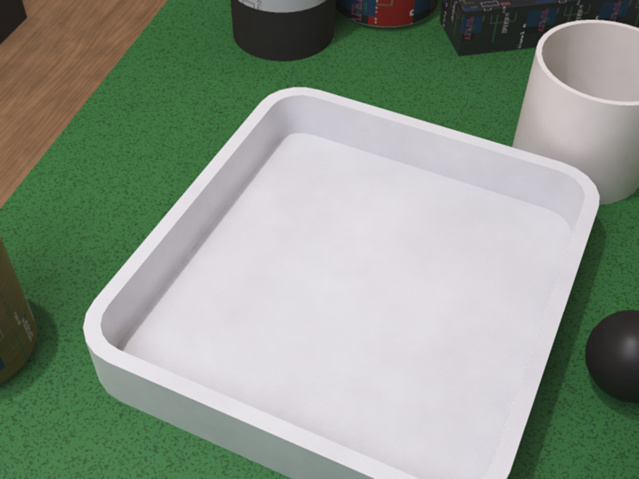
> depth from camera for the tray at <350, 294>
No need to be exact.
about 44 cm
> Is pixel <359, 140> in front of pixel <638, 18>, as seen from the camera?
yes
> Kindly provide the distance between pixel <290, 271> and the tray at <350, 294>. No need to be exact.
about 4 cm
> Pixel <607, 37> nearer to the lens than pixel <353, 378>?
no
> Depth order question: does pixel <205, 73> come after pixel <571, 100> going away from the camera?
yes
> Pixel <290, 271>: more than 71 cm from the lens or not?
no
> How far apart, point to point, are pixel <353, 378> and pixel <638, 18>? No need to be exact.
about 38 cm
